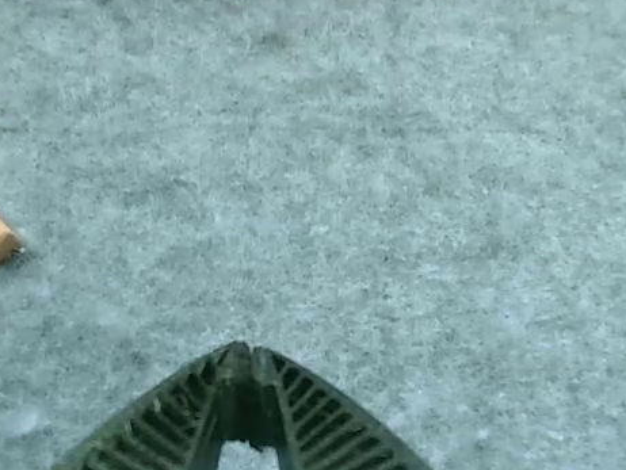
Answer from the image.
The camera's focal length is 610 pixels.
Can you see whether the spot at pixel (115, 350) or the spot at pixel (560, 50) is farther from the camera?
The spot at pixel (560, 50)
So how far away from us is the spot at pixel (348, 133) in this picture, in mm?
190 mm
Could you estimate how far the spot at pixel (203, 260) is from the camera, in mm?
170 mm
The spot at pixel (167, 175) is how far from the spot at pixel (115, 350), in mm?
53 mm
Depth-wise, which is further back, the spot at pixel (443, 94) or the spot at pixel (248, 453)?
The spot at pixel (443, 94)
